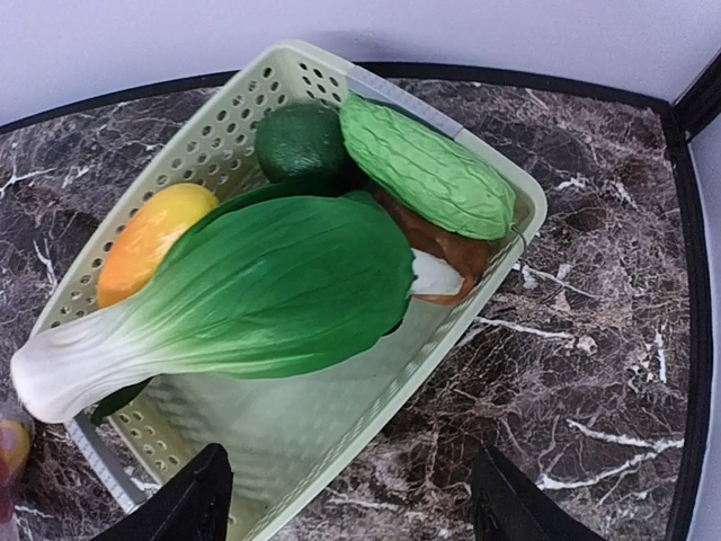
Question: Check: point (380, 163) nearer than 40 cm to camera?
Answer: yes

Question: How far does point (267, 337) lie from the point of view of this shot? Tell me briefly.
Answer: About 17.7 cm.

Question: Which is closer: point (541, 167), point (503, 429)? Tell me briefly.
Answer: Should be point (503, 429).

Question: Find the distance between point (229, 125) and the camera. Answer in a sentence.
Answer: It's roughly 25.1 cm from the lens.

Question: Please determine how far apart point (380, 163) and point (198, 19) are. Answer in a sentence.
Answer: The distance is about 25.1 cm.

